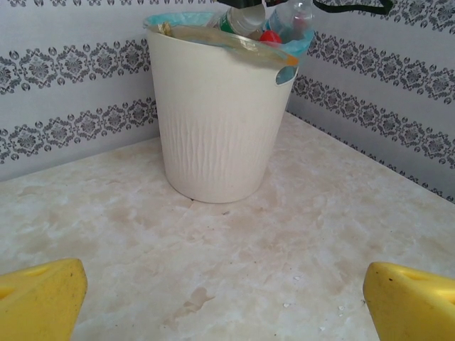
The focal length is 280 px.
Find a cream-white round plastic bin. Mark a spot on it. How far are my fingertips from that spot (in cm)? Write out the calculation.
Where the fingertips would meet: at (225, 274), depth ≈ 9.4 cm
Cream-white round plastic bin: at (213, 128), depth ≈ 42.8 cm
Ahead = object depth - fingertip depth = 42.8 - 9.4 = 33.4 cm
Right of the fingertips ≈ -1.5 cm
Down from the fingertips ≈ -10.2 cm
Distance = √(ahead² + right² + down²) = √(33.4² + (-1.5)² + (-10.2)²) = 35.0 cm
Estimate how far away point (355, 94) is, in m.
0.786
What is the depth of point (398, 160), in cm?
75.2
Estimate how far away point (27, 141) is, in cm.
55.3
